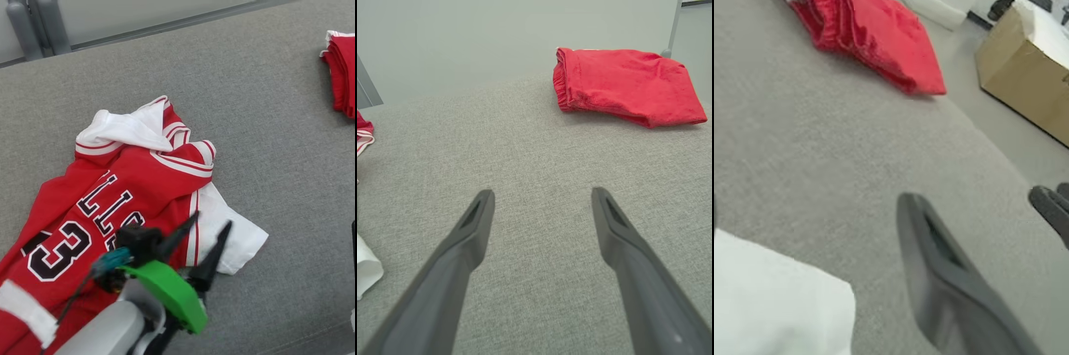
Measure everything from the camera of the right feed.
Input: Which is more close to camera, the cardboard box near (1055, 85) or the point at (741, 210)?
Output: Going with the point at (741, 210).
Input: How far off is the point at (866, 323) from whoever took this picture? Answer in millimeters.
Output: It's about 219mm away.
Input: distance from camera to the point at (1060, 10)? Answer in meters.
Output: Estimated at 2.682m.
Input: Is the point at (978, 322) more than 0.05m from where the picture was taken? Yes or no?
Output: yes
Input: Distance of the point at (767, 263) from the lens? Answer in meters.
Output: Close to 0.159m.
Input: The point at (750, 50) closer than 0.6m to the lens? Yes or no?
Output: yes
